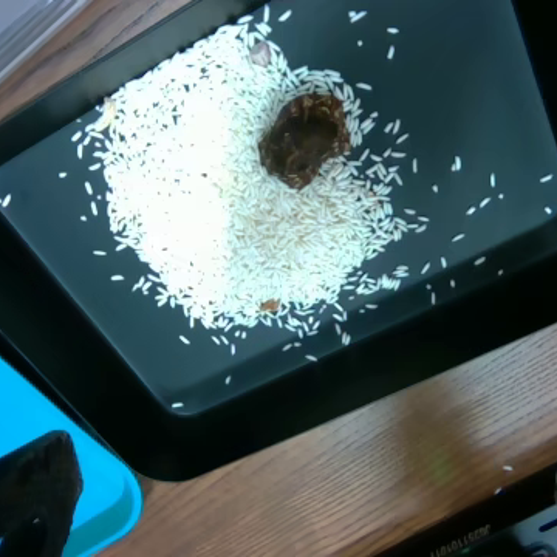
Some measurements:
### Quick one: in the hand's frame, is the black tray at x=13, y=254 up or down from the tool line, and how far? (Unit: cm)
down 2.0 cm

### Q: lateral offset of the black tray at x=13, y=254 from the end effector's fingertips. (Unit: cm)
left 14.9 cm

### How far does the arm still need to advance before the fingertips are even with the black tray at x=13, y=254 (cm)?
15.3 cm

